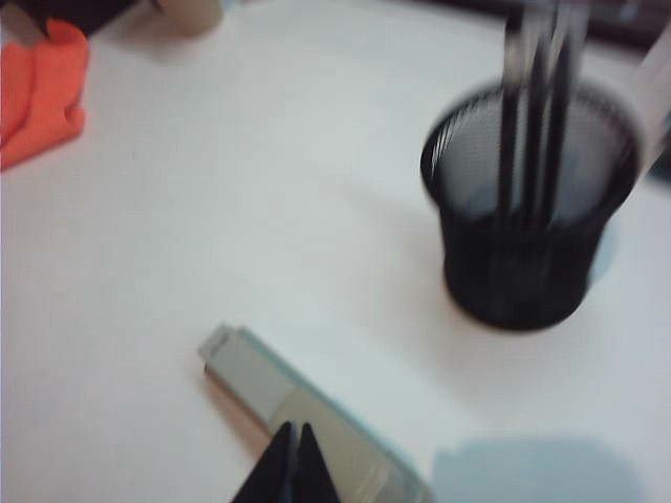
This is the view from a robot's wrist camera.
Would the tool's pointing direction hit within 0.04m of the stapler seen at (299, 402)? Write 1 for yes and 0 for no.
0
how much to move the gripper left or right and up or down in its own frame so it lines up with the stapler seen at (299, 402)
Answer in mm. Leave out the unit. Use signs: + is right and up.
(-14, -105)
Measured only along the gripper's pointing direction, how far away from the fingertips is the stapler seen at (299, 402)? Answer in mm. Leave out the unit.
98
